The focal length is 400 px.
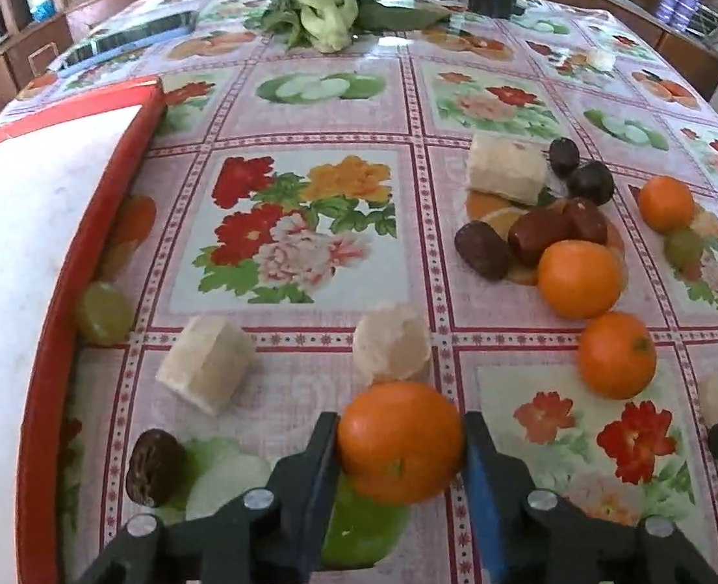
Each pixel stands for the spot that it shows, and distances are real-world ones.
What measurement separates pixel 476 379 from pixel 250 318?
0.287 feet

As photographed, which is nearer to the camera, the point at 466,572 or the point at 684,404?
the point at 466,572

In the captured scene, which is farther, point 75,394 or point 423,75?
point 423,75

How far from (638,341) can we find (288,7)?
0.364 meters

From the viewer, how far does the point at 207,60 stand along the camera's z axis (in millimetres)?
284

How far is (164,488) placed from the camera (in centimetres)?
10.2

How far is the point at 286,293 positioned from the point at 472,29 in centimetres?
36.3

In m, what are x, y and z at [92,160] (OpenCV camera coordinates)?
(-0.174, -0.087, 0.206)

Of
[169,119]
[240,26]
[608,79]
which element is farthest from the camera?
[240,26]

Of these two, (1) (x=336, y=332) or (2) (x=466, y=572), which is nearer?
(2) (x=466, y=572)

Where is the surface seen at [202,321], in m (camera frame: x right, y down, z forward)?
(-0.052, 0.009, 0.124)

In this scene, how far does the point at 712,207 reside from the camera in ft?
0.673

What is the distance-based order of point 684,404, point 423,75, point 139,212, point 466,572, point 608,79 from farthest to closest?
point 608,79 → point 423,75 → point 139,212 → point 684,404 → point 466,572

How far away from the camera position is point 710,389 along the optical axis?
12.1cm

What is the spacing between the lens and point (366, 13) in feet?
1.045

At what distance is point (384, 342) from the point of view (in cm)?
11.8

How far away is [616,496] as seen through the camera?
109 mm

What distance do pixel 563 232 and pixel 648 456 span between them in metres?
0.104

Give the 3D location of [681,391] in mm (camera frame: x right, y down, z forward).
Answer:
(144, 43, 132)

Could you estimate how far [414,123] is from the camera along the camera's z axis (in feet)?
0.730

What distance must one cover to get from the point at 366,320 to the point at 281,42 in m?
0.299

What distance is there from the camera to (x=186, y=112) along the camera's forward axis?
0.235m

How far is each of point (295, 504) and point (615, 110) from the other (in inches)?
14.32
